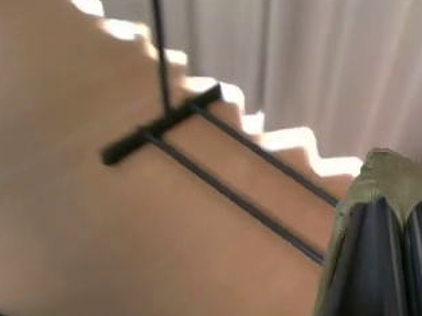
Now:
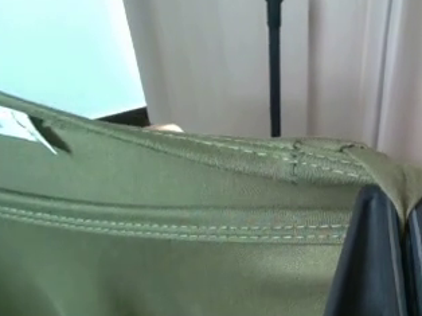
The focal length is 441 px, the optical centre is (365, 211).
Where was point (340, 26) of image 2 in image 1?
out of view
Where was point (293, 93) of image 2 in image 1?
out of view
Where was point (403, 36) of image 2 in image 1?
out of view
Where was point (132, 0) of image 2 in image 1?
out of view
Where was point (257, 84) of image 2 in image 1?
out of view
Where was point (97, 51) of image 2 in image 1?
out of view
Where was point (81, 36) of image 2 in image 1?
out of view
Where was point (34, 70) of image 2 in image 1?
out of view
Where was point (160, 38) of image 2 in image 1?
out of view
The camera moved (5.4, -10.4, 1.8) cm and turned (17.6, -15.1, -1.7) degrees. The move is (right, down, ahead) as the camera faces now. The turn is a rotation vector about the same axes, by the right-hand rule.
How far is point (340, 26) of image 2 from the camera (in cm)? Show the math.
Same point in image 1: out of view, so can't triangulate
Depth by eye ≈ 95.8 cm
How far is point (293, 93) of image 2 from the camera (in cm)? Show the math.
Same point in image 1: out of view, so can't triangulate
Depth by eye ≈ 114.8 cm
